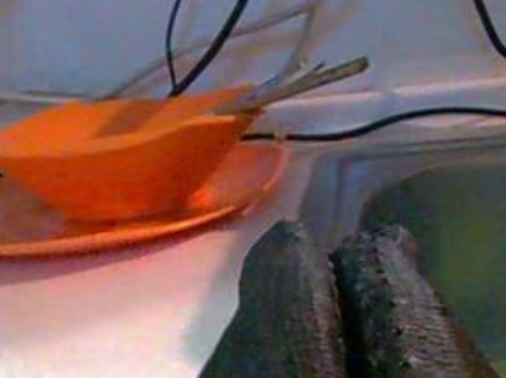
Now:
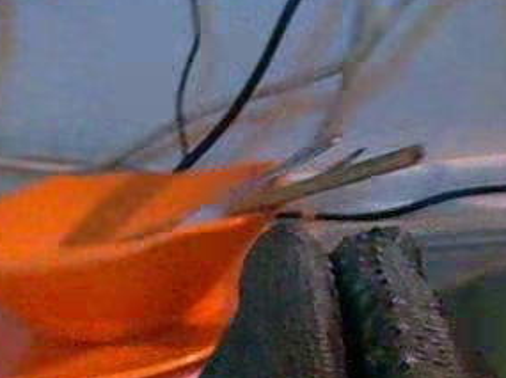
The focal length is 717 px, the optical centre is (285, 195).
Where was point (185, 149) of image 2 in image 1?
[174, 80]
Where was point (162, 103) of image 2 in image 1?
[155, 42]
